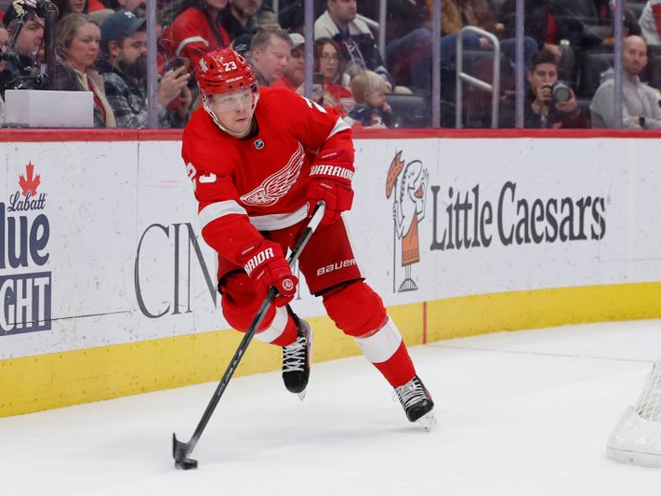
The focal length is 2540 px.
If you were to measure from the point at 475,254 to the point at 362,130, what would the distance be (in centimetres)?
131

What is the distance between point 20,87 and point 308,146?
123 centimetres

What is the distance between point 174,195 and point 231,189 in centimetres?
207

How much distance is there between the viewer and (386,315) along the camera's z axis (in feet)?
25.1

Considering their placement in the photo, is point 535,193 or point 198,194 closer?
point 198,194

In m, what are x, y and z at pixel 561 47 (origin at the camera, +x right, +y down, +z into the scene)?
(1.15, -1.00, 12.68)

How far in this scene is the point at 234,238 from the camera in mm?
6928

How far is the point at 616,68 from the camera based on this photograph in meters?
12.9

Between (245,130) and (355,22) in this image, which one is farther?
(355,22)

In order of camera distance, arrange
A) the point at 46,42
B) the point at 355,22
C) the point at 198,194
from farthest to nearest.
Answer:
the point at 355,22, the point at 46,42, the point at 198,194

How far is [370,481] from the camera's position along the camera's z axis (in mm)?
6372

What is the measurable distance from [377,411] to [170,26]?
75.0 inches

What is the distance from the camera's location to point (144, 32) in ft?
30.2

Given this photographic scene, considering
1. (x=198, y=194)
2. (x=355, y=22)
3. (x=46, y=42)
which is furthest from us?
(x=355, y=22)

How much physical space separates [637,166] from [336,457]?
5987 millimetres

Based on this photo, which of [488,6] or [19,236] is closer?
[19,236]

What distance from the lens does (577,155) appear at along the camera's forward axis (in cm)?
1238

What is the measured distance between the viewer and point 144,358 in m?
8.90

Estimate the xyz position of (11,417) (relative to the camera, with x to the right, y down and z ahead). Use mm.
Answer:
(-1005, 533, 8010)

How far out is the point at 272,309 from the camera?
7374mm

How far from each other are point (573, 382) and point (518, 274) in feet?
9.13

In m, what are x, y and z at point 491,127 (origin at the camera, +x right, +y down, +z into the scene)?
(0.77, -0.57, 12.10)

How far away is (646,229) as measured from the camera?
1275cm
